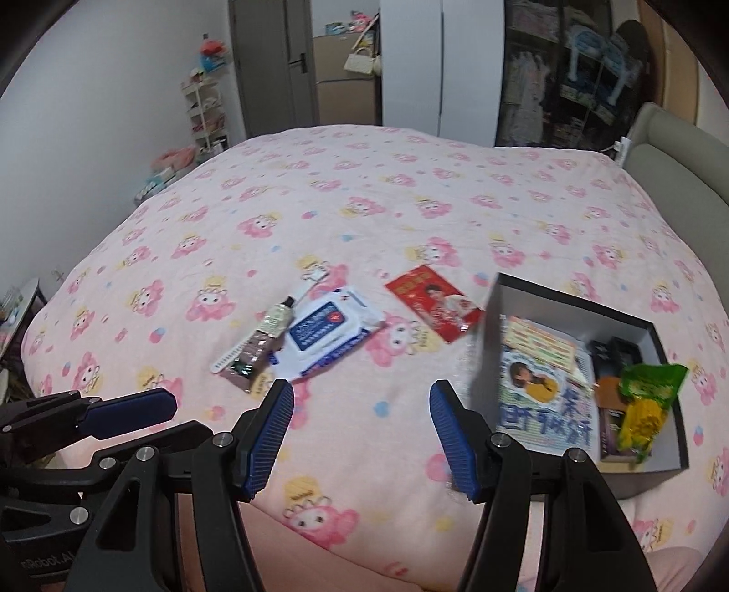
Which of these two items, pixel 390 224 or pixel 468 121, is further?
pixel 468 121

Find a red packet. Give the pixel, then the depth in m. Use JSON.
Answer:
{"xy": [433, 305], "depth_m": 0.402}

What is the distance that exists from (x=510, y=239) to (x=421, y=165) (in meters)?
0.410

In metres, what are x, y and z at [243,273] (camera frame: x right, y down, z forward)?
(-0.204, -0.067, 0.457)

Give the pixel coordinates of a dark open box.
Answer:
[656,328]

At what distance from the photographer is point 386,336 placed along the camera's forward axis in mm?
369

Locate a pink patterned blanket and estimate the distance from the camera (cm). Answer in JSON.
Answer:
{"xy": [365, 205], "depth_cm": 58.6}

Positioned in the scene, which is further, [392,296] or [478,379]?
[392,296]

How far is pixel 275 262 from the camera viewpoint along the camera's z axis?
0.477 m

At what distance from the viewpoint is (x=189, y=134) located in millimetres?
1730

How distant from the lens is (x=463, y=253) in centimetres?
48.0

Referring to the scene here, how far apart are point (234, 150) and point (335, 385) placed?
1187 millimetres

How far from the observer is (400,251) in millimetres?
487

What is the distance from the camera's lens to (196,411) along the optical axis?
29.7 centimetres

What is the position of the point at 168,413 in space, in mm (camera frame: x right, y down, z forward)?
(-102, 54, 117)

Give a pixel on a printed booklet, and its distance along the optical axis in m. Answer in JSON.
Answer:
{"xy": [541, 378], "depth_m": 0.280}

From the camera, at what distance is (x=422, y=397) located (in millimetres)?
310

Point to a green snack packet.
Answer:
(651,391)

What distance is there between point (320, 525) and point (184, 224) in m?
0.701

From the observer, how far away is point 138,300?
412mm

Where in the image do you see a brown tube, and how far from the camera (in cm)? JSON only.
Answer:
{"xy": [259, 359], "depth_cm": 34.3}

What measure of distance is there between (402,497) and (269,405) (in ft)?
0.742

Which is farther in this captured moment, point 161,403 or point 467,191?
point 467,191
